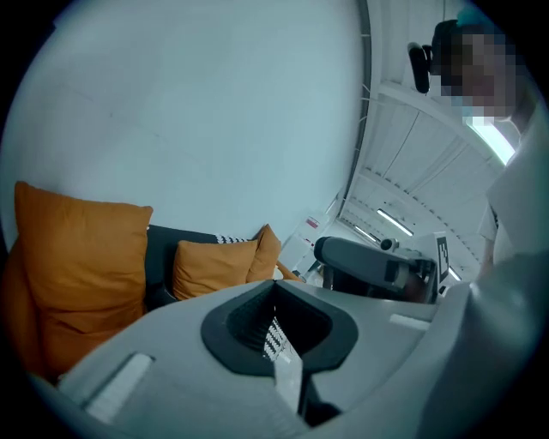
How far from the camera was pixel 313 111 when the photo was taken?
2.312 ft

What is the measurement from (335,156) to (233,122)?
149.5 centimetres

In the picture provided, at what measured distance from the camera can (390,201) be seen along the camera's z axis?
2.669 m

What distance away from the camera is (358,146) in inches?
74.83

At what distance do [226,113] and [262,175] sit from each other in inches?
15.40

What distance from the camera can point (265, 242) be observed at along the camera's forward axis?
102.2cm

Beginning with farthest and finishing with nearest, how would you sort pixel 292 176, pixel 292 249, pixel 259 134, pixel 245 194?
pixel 292 249, pixel 292 176, pixel 245 194, pixel 259 134

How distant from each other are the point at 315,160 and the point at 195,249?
1.190 metres

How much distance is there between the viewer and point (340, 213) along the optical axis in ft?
18.889

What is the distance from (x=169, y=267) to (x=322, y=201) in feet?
7.296

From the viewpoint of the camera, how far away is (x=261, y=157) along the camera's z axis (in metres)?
0.644

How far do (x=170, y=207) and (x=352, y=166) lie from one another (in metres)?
3.280

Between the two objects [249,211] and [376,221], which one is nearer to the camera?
[249,211]

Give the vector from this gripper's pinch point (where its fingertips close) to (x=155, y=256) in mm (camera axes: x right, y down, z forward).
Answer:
(-446, 90, 264)

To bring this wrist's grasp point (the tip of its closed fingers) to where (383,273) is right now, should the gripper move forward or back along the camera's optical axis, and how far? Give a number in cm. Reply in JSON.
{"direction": "back", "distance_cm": 2.1}

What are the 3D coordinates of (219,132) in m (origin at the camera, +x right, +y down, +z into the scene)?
(-0.202, -0.323, 0.412)

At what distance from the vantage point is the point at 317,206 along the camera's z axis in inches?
81.55

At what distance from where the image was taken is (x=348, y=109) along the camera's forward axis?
1033mm

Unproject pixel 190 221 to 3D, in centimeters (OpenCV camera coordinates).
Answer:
(-37.5, 1.5, 53.1)

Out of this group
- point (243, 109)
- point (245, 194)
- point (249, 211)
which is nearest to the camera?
point (243, 109)

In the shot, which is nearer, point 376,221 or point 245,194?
point 245,194

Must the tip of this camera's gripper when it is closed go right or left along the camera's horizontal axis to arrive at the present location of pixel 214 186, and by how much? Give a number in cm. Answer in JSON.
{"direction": "left", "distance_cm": 26.7}

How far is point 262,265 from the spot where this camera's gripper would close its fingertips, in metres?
0.941

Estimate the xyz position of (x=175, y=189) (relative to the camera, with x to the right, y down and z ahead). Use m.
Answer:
(-0.360, -0.109, 0.404)

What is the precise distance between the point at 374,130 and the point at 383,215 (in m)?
2.352

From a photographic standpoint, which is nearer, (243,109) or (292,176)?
(243,109)

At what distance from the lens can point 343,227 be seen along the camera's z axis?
5.931 meters
